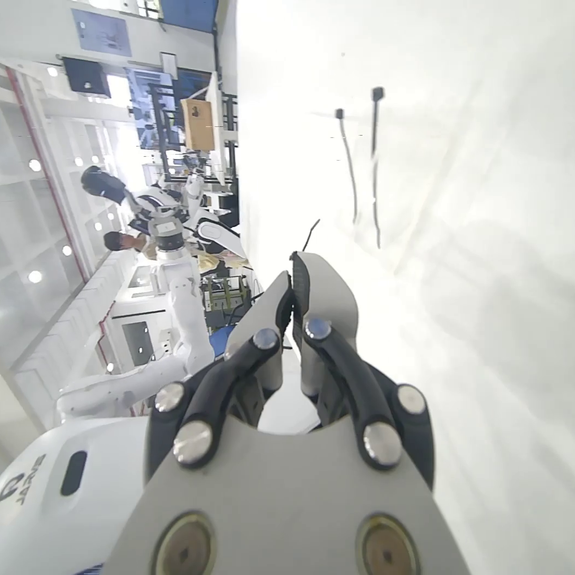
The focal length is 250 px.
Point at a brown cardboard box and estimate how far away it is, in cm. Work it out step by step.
Location: (197, 110)
Edge pixels: (195, 100), (201, 149)
Size in pixels = √((201 − 195)² + (149 − 100)²) = 49 px
Physical size ≈ 30.3 cm
Depth = focal length × physical size ÷ size in pixels = 250 × 30.3 ÷ 49 = 154.6 cm
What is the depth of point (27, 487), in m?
0.358
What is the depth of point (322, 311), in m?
0.096
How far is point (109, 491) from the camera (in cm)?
37.6
